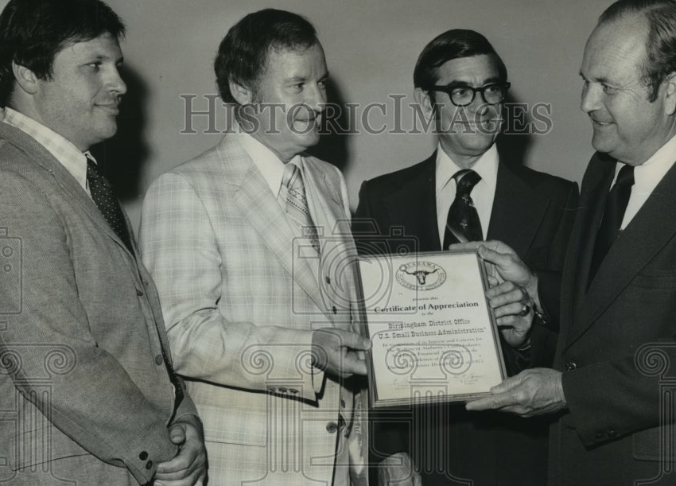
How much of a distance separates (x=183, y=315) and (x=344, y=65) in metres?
1.38

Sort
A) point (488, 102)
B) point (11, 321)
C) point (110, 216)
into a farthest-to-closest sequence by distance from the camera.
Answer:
point (488, 102)
point (110, 216)
point (11, 321)

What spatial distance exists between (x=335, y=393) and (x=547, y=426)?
2.41 feet

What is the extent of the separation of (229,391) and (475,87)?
1273mm

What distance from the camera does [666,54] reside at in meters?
2.15

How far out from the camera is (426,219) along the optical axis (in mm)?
2540

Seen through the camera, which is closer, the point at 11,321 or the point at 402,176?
the point at 11,321

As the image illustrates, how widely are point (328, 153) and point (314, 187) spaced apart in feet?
2.28

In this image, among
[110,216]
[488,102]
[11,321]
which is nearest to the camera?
[11,321]

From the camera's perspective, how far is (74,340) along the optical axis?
5.85ft

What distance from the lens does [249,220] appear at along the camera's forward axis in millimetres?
2192

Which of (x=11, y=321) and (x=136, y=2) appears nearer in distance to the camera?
(x=11, y=321)

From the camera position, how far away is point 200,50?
9.49ft

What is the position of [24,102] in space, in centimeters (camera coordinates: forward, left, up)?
(201, 83, 37)

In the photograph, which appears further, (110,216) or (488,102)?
(488,102)

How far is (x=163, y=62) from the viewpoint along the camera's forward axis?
2882 millimetres

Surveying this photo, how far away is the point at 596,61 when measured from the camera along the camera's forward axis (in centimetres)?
224

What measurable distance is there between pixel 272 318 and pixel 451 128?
90cm

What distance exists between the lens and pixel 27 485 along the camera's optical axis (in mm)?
1795

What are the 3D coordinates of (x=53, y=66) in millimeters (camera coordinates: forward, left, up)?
(2013, 749, 465)

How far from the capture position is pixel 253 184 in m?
2.23

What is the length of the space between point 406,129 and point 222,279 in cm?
128

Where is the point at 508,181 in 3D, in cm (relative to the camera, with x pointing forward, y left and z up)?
(250, -57, 20)
